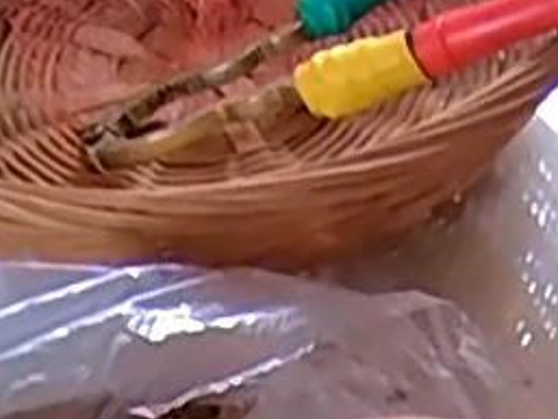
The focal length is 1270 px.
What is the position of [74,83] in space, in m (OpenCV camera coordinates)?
(-0.068, -0.042, 0.421)

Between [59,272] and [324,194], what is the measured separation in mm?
61

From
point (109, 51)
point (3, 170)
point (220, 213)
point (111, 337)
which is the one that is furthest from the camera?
point (109, 51)

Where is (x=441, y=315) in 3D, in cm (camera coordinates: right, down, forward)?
(4.0, 2.6, 31.5)

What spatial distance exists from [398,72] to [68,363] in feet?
0.40

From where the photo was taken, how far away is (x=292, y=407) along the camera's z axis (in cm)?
30.2

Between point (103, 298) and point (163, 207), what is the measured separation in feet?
0.10

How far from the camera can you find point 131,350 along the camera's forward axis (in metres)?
0.25

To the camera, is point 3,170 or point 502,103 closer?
point 502,103

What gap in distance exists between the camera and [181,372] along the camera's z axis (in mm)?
251

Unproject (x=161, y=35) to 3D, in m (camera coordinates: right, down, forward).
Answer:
(-0.040, -0.059, 0.432)

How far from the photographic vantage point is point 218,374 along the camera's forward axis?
0.26m

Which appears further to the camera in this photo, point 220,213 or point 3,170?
point 3,170

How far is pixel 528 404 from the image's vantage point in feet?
1.06

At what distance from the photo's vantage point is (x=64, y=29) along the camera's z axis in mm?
441

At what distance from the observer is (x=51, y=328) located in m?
0.24

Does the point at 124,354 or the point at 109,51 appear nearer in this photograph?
the point at 124,354

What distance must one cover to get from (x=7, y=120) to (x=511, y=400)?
0.19 m

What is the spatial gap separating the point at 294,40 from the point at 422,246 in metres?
0.08

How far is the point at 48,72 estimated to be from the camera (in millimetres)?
425

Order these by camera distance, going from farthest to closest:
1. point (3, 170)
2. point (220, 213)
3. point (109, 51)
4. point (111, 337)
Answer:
point (109, 51)
point (3, 170)
point (220, 213)
point (111, 337)

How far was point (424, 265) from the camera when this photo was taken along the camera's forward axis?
35.7 centimetres

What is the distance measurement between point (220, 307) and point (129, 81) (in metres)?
0.17
